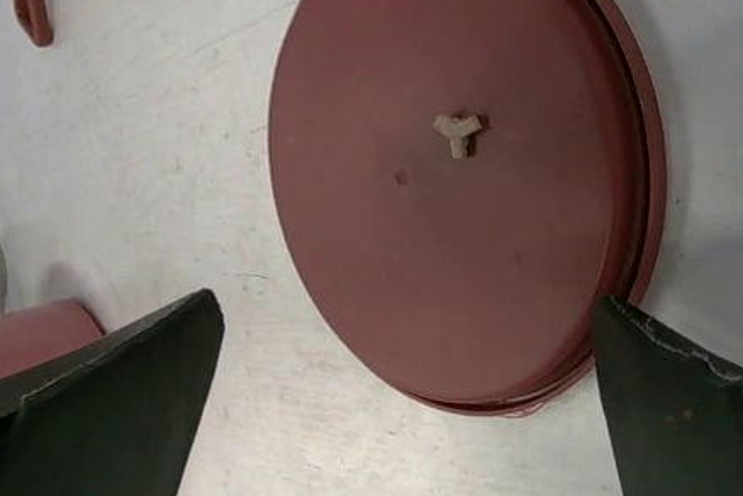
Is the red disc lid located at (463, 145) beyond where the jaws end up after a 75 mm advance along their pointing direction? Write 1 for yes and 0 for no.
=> 0
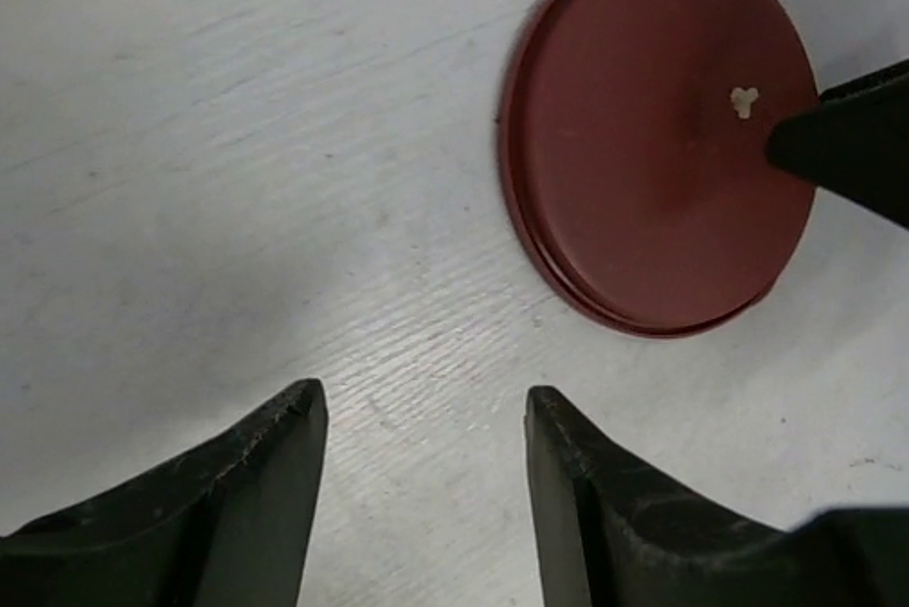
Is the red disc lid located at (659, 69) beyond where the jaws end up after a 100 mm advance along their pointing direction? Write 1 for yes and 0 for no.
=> 1
